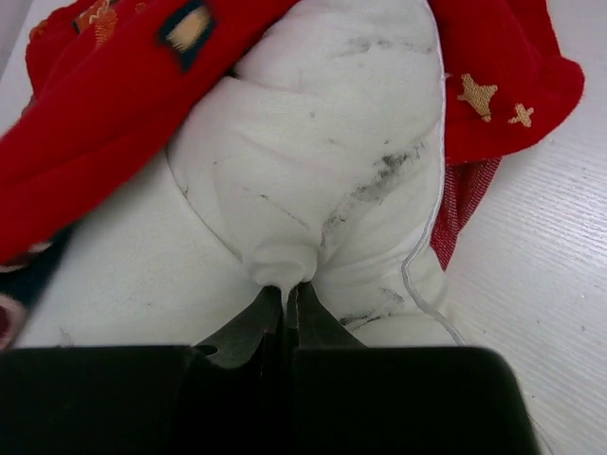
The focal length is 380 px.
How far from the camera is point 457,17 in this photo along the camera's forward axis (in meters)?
0.172

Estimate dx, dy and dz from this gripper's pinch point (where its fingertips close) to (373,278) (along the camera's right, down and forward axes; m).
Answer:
(0.033, 0.001, 0.006)

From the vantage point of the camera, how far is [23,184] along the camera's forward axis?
0.147m

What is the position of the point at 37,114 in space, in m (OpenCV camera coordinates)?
(-0.104, -0.045, 0.144)

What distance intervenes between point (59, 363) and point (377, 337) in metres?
0.137

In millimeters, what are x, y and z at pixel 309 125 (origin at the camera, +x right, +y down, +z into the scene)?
(2, -39, 138)

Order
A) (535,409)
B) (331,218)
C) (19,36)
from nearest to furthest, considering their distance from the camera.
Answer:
(331,218), (535,409), (19,36)

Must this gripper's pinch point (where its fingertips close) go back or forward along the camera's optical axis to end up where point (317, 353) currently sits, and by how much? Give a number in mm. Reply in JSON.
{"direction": "back", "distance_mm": 115}

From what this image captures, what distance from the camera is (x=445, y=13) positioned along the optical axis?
17.4cm

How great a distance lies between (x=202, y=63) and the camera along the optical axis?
0.495ft

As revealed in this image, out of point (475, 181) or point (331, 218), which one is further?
point (475, 181)

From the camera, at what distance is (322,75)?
0.140 meters

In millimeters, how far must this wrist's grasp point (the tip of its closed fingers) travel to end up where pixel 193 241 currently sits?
46

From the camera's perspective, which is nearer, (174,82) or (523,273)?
(174,82)

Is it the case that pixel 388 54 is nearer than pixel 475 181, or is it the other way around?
pixel 388 54

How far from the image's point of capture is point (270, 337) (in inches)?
3.25

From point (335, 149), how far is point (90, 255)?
0.417ft

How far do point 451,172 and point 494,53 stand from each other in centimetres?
6.0

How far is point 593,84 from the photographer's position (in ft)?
0.669

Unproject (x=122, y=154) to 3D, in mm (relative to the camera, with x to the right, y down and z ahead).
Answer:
(-76, -31, 156)

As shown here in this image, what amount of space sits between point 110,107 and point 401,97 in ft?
0.369

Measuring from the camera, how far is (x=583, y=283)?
0.198 metres

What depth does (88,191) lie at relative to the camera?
0.155m

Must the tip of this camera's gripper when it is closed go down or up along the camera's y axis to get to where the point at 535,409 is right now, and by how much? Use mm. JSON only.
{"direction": "down", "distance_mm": 77}

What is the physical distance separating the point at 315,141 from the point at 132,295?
108 millimetres

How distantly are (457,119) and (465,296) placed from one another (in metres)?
0.100

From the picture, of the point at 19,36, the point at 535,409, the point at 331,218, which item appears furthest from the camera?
the point at 19,36
